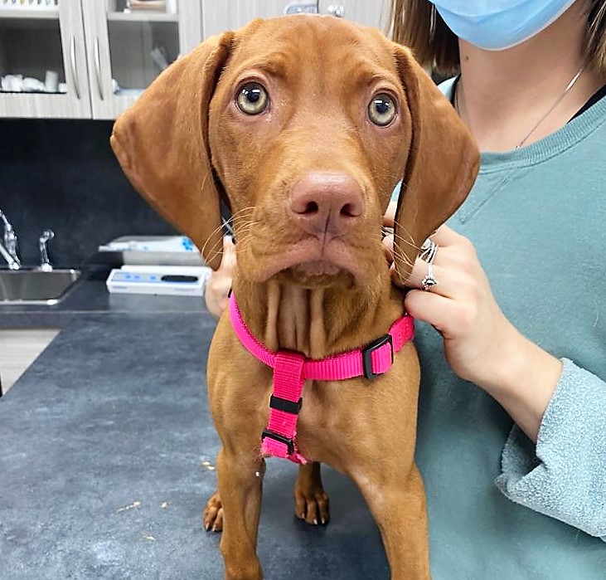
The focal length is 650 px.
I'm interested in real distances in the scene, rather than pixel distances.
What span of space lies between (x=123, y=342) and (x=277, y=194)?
135cm

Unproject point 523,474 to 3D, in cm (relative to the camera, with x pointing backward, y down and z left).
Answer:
(-82, 23, -28)

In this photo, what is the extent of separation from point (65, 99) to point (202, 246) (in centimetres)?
175

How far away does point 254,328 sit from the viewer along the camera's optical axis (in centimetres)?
85

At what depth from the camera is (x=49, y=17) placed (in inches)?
88.4

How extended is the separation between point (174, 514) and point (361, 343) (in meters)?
0.47

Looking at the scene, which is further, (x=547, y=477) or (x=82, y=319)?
(x=82, y=319)

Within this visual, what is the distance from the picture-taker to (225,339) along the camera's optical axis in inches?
35.7

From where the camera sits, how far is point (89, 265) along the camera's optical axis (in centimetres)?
273

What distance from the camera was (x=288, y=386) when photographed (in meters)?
0.81

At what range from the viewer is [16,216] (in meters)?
2.80

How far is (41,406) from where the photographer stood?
139 centimetres

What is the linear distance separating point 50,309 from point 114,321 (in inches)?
11.6

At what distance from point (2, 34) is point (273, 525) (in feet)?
6.95

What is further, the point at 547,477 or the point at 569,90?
the point at 569,90

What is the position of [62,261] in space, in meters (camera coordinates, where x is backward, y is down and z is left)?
(-2.86, -0.12, 1.05)

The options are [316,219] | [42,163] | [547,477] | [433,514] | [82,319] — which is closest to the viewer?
[316,219]

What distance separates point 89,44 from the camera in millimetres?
2221

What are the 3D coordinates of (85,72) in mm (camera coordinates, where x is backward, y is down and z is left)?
(-2240, -747, 747)

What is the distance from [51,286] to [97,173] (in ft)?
1.71

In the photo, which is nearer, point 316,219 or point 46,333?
point 316,219

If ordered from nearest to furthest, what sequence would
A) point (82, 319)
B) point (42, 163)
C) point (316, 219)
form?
point (316, 219), point (82, 319), point (42, 163)

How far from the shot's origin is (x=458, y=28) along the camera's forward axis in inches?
37.3
